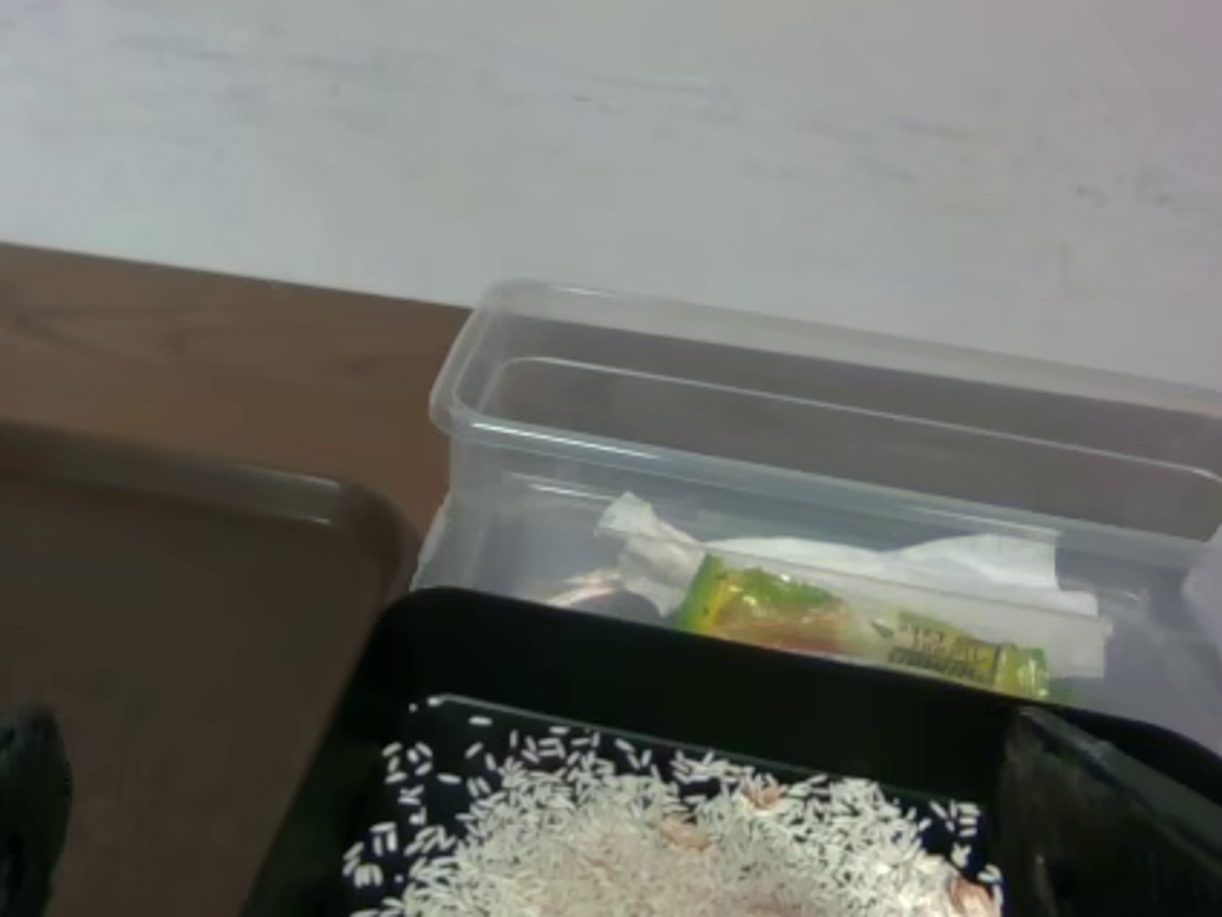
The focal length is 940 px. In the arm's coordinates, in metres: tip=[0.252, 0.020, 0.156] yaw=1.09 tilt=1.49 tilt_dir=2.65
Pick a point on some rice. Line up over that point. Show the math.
Rice: pixel (698, 869)
Spot straight below the gripper: below the picture
Offset right in the picture ~ 0.065 m
Offset up in the picture ~ 0.113 m
Picture right, in the arm's axes = (cos(yaw), sin(yaw)) = (cos(1.09), sin(1.09)) = (0.462, 0.887)
Picture up, in the arm's axes = (-sin(yaw), cos(yaw)) = (-0.887, 0.462)
Move = offset right * picture right + offset up * picture up = 0.065 * (0.462, 0.887) + 0.113 * (-0.887, 0.462) = (-0.070, 0.110) m
Target = tip + move = (0.252, 0.020) + (-0.070, 0.110) = (0.182, 0.130) m
Distance to move = sqrt((-0.070)**2 + 0.110**2) = 0.130 m
Lined up already (within 0.02 m)? 0.130 >= 0.02, so no
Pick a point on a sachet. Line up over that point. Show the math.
Sachet: pixel (857, 624)
Spot straight below the gripper: below the picture
Offset right in the picture ~ 0.135 m
Offset up in the picture ~ 0.202 m
Picture right, in the arm's axes = (cos(yaw), sin(yaw)) = (cos(1.09), sin(1.09)) = (0.462, 0.887)
Picture up, in the arm's axes = (-sin(yaw), cos(yaw)) = (-0.887, 0.462)
Move = offset right * picture right + offset up * picture up = 0.135 * (0.462, 0.887) + 0.202 * (-0.887, 0.462) = (-0.117, 0.213) m
Target = tip + move = (0.252, 0.020) + (-0.117, 0.213) = (0.135, 0.233) m
Distance to move = sqrt((-0.117)**2 + 0.213**2) = 0.243 m
Lined up already (within 0.02 m)? 0.243 >= 0.02, so no
